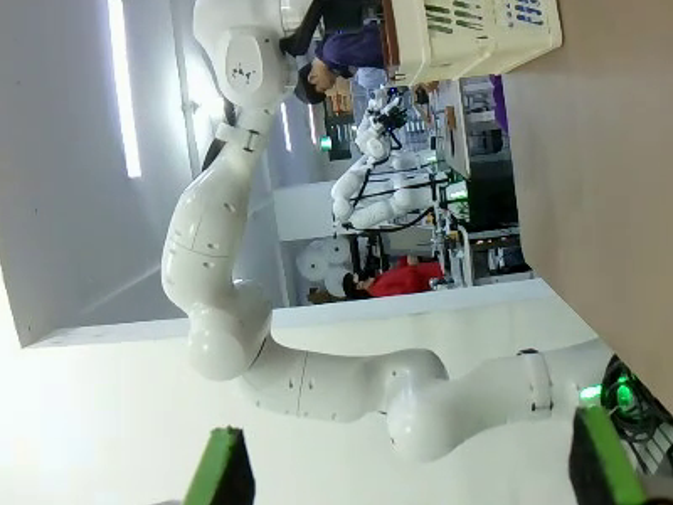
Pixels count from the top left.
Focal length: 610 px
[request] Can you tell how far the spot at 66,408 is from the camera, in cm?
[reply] 197.7
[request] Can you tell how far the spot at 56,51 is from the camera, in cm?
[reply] 231.4
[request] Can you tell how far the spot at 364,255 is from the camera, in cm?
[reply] 497.9
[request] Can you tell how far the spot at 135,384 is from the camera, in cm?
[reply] 190.8
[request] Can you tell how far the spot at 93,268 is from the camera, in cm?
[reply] 254.4
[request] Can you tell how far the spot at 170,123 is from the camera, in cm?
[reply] 341.2
